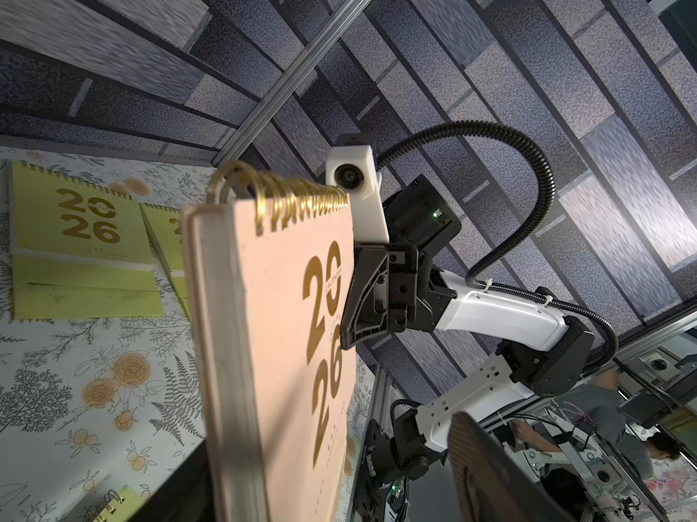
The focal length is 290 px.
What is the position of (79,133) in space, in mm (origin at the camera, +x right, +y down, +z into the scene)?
(-464, -205, 493)

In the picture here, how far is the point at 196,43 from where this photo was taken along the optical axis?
0.522 metres

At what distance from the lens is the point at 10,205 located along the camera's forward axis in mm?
340

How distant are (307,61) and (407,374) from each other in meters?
0.861

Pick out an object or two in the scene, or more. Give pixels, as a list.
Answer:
- peach-pink spiral-bound calendar (282, 339)

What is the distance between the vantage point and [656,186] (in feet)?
2.163

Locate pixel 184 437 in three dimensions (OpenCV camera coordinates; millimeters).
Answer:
(-200, 201, 353)

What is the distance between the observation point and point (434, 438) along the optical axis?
1.700 ft

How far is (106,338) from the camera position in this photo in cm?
34.8

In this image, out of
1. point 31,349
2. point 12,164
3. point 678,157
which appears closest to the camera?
point 31,349

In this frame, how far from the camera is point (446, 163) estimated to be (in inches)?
29.28

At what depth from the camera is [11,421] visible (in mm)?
252

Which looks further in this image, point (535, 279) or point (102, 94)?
point (535, 279)

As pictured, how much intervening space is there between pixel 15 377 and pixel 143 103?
471mm

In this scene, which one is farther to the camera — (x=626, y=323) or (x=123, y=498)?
(x=626, y=323)

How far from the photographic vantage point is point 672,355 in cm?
68.8

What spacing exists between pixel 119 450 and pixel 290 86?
779mm

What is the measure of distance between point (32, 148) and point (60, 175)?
0.067m
